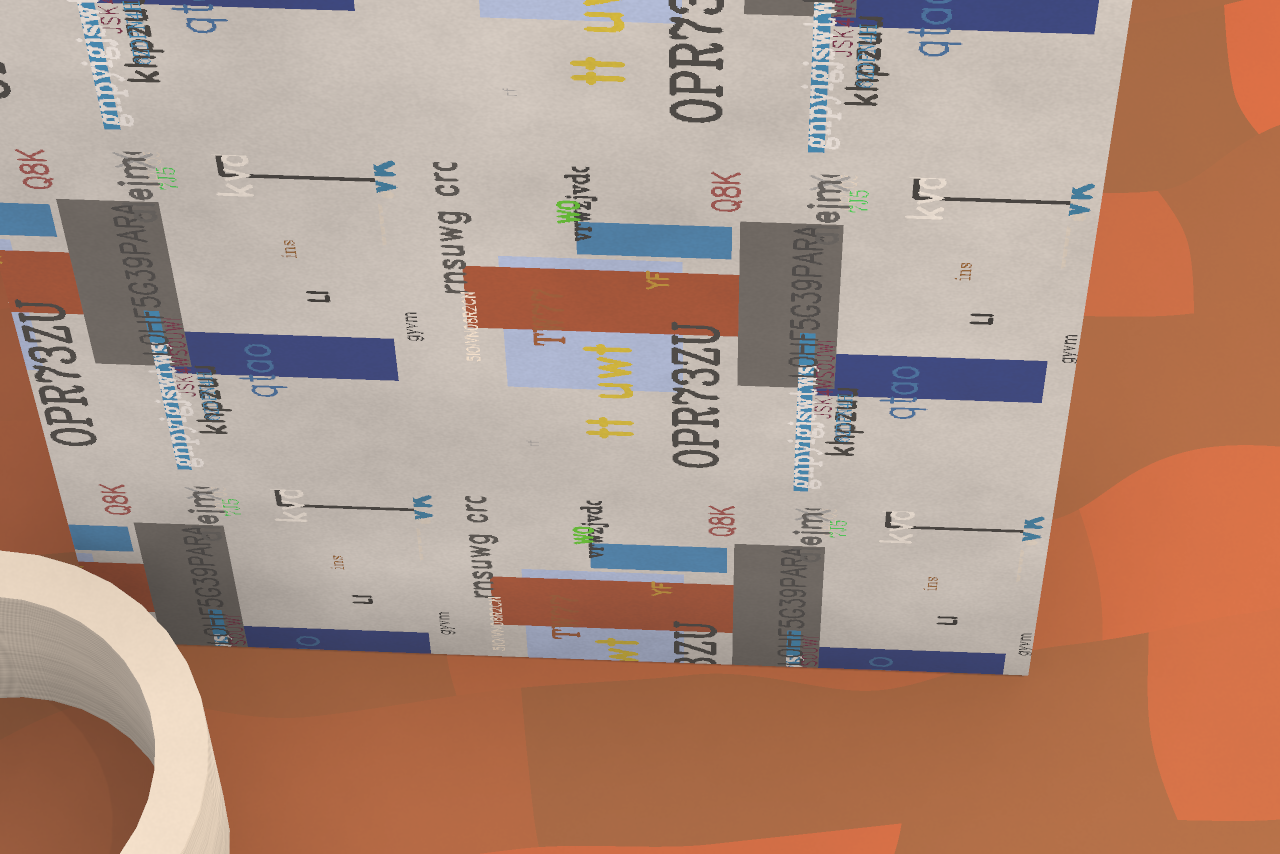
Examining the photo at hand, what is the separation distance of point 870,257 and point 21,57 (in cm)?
15.9

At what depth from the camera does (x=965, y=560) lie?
0.888 meters

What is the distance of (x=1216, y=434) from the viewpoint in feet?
3.162

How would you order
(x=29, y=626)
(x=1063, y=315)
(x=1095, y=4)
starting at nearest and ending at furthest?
(x=1095, y=4) → (x=1063, y=315) → (x=29, y=626)

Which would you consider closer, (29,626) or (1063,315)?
(1063,315)

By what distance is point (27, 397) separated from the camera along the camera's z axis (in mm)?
972

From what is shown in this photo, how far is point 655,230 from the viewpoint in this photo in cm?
78.2

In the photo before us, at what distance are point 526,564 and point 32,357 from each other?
0.402ft

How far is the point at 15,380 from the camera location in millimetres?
974

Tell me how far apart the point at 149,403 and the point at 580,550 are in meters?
0.101

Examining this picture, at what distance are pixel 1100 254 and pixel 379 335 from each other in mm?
230

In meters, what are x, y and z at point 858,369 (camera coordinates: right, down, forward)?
(0.042, -0.011, 0.822)

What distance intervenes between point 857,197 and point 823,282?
30 mm

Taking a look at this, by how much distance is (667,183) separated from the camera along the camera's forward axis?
76.8cm

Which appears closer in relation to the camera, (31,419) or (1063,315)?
(1063,315)

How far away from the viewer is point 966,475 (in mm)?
857

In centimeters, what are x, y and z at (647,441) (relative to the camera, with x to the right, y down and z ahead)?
(0.1, 0.3, 85.1)

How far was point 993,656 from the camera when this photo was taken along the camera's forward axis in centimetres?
92.6

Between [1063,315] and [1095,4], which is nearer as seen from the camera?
[1095,4]

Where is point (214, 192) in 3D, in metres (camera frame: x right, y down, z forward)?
(-0.077, -0.042, 0.778)

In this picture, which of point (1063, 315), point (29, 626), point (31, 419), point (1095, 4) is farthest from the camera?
point (31, 419)

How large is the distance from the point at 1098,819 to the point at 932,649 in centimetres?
5.1

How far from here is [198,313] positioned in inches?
32.11
